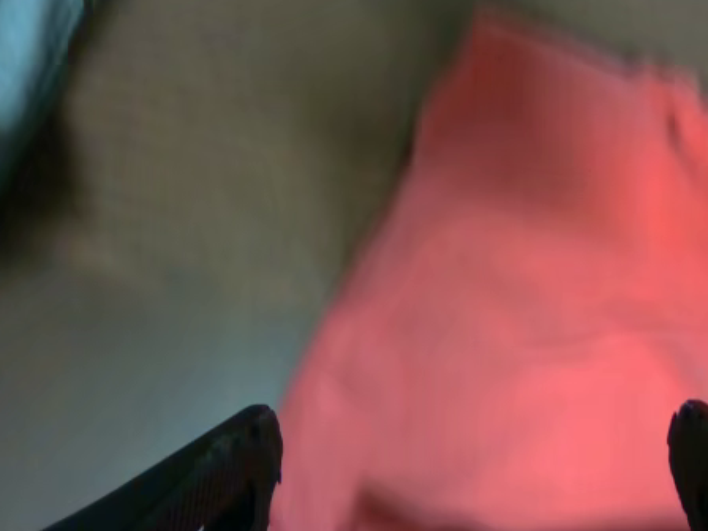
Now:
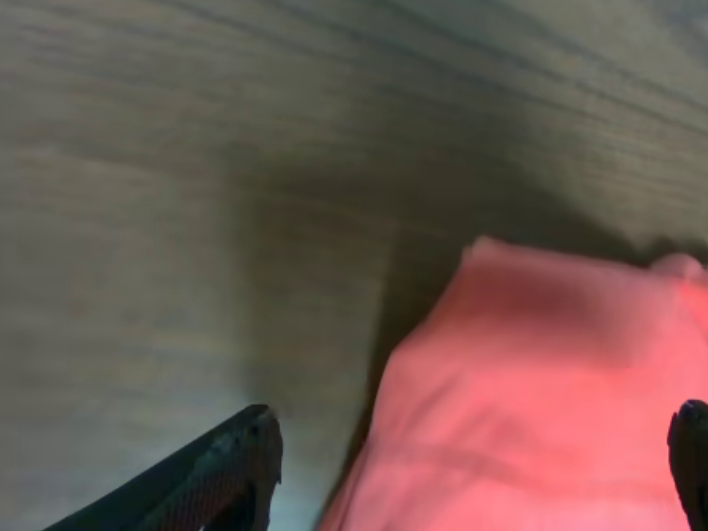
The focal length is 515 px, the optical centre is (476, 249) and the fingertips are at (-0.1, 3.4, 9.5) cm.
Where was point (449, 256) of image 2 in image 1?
[459, 21]
